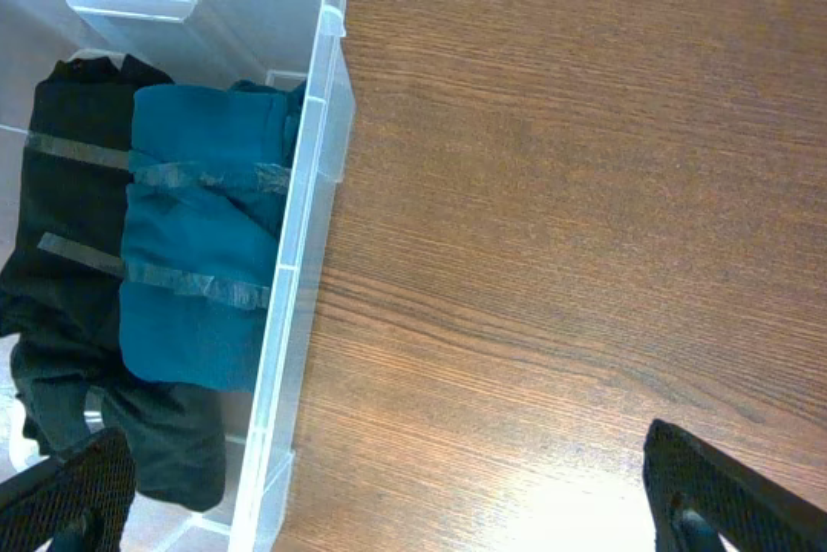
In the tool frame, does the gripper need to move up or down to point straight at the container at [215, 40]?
up
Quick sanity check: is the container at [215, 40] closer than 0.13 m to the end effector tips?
nope
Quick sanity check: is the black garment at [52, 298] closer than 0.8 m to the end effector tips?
yep
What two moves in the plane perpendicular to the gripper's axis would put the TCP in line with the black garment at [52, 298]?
left: 0.214 m and down: 0.081 m
